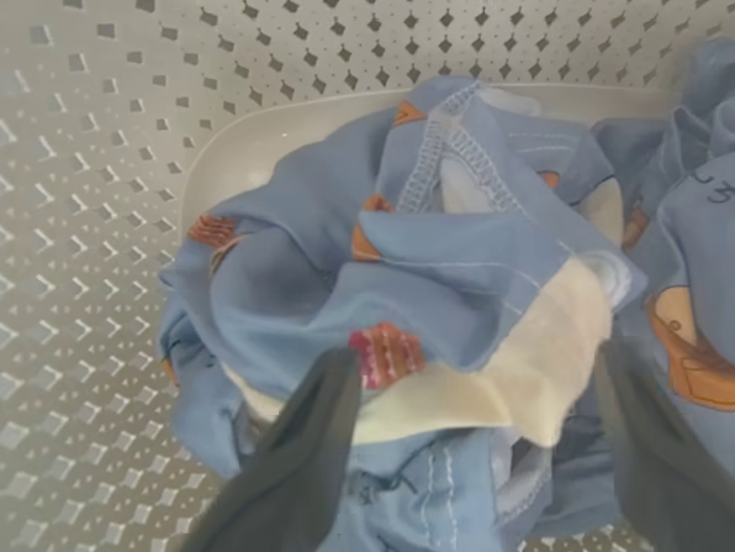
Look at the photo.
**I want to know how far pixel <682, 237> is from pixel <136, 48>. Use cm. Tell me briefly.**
A straight line from pixel <682, 237> to pixel <136, 48> would be 15.6 cm long.

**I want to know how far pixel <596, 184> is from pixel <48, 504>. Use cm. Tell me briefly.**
A straight line from pixel <596, 184> to pixel <48, 504> would be 17.5 cm long.

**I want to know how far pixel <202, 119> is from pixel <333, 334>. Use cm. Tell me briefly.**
A straight line from pixel <202, 119> to pixel <333, 334> would be 10.2 cm long.

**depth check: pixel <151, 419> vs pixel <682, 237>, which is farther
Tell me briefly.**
For pixel <151, 419> versus pixel <682, 237>, the deeper object is pixel <151, 419>.

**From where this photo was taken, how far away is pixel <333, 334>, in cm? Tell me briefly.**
Pixel <333, 334> is at a depth of 14.3 cm.

